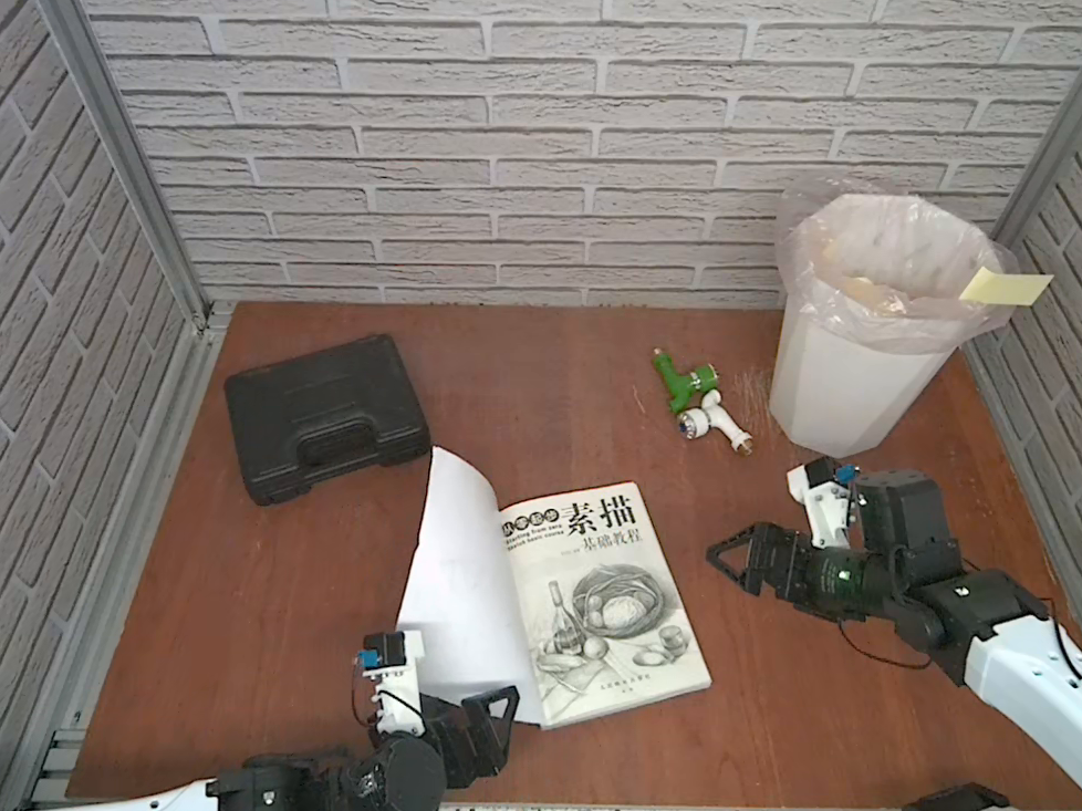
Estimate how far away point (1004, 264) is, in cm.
90.1
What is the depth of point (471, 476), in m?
0.896
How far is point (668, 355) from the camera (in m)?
1.162
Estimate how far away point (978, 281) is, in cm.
87.5
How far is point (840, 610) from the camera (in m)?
0.717
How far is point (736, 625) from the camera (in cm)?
92.4
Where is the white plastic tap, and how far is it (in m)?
(711, 414), 1.083 m
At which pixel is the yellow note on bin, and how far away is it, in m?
(990, 289), 0.878 m
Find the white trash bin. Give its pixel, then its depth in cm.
(871, 323), 84.3 cm
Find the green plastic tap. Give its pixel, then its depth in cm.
(687, 391), 111.7 cm
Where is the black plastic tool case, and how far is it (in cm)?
(301, 424), 102.1 cm
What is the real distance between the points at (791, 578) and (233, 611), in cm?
62.3
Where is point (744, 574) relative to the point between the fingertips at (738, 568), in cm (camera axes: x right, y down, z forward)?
-1.7, -1.4, -9.1
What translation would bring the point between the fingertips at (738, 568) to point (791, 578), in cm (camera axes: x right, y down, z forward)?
2.1, -1.5, -10.7
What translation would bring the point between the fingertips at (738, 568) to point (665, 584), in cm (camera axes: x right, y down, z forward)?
-6.0, 4.1, 9.9
